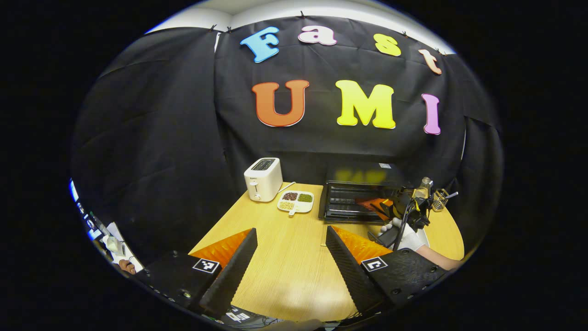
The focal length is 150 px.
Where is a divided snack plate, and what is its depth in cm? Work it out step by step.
Location: (291, 196)
Edges: (277, 201), (313, 204)
Size in the image = √((313 - 277)² + (204 - 201)²) = 36 px
Physical size ≈ 15.0 cm
Distance from the camera = focal length × physical size / size in the image = 150 × 15.0 / 36 = 62.5 cm
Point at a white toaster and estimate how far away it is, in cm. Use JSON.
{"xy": [262, 175], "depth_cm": 57.7}
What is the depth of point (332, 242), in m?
0.121
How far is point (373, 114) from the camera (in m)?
0.633
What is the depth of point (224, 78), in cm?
60.6
